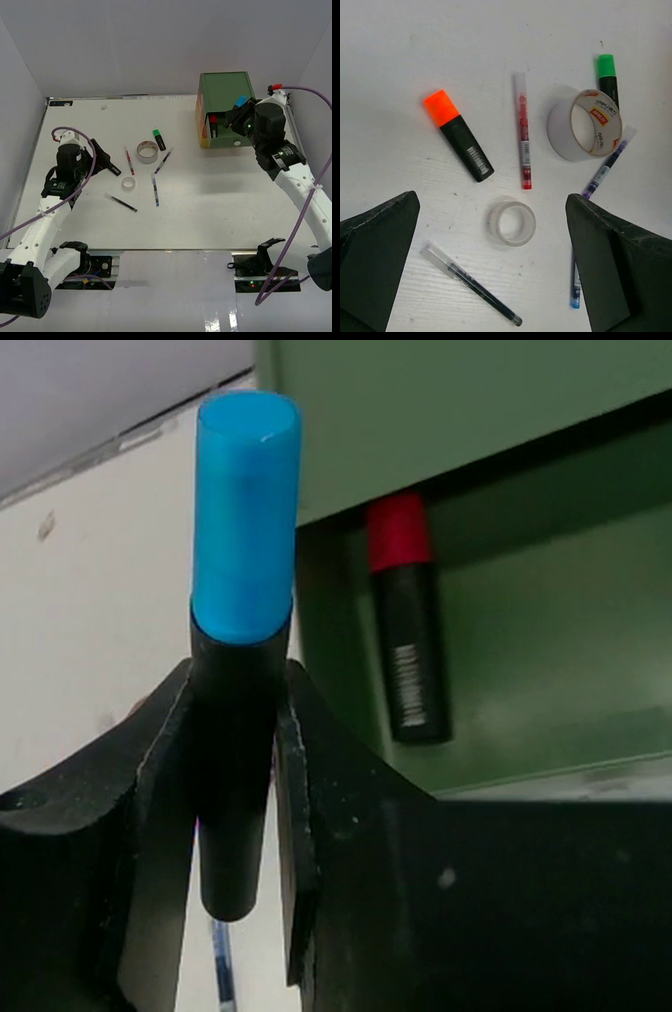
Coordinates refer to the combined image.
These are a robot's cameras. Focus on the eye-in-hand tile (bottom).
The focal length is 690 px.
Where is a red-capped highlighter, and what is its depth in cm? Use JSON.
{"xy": [408, 609], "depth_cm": 28.7}
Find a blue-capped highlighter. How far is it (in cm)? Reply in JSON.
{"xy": [242, 521], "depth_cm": 9.6}
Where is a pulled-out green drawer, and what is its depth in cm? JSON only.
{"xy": [620, 609], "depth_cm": 25.2}
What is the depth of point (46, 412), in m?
0.707
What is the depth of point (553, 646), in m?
0.262
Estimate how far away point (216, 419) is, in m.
0.093
